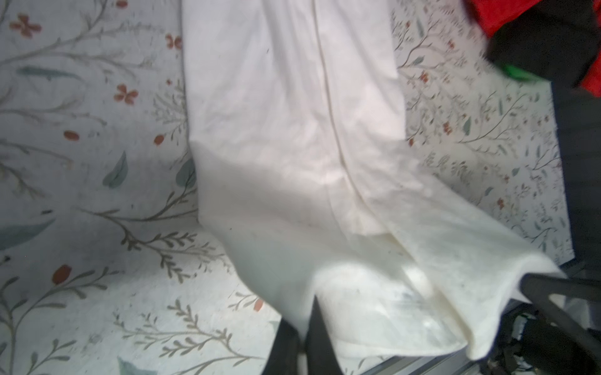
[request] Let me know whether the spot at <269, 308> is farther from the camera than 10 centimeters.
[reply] Yes.
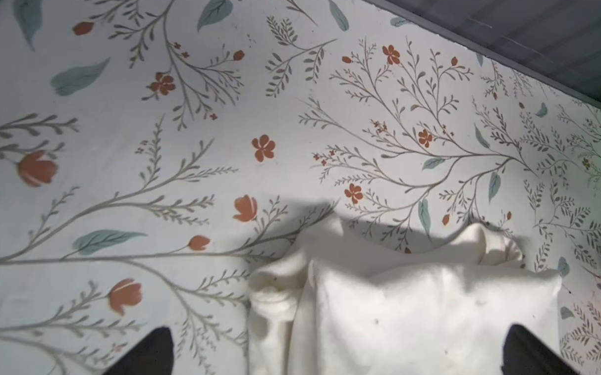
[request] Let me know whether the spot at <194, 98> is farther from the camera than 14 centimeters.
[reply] Yes.
